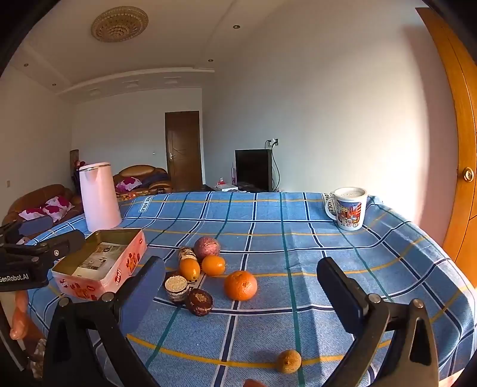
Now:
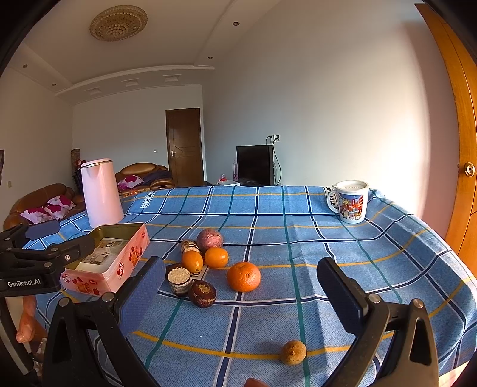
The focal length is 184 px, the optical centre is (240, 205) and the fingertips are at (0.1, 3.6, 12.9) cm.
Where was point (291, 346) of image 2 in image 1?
[286, 356]
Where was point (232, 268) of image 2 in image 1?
[229, 276]
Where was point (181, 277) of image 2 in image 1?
[178, 286]
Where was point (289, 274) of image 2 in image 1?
[286, 282]
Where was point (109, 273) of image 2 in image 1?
[107, 280]
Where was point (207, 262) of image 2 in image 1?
[204, 270]
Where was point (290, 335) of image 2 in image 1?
[285, 344]
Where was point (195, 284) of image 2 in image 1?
[192, 293]
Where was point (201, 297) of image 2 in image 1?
[198, 306]
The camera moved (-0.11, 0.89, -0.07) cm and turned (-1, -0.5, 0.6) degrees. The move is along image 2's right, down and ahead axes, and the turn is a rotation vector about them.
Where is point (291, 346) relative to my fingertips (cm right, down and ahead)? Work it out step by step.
Match in image 1: (286, 356)
Lens distortion: too large to triangulate
Depth ≈ 12.8 cm
Right of the camera ≈ 4.8 cm
Down from the camera ≈ 13.2 cm
From the fingertips = (right, down, depth) − fingertips = (4.8, 13.2, 12.8) − (0.1, 3.6, 12.9) = (4.7, 9.6, -0.1) cm
Between the fingers? no
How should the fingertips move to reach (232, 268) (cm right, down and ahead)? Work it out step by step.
Match in image 1: (229, 276)
Lens distortion: small
Corrected for the turn = (229, 276) rotated by (1, 0.5, -0.6) degrees = (231, 272)
Parallax in y = 272 − 268 = 4 px, too small to triangulate
Depth ≈ 24.5 cm
Right of the camera ≈ -1.2 cm
Down from the camera ≈ 8.8 cm
From the fingertips = (right, down, depth) − fingertips = (-1.2, 8.8, 24.5) − (0.1, 3.6, 12.9) = (-1.3, 5.2, 11.6) cm
Between the fingers? no
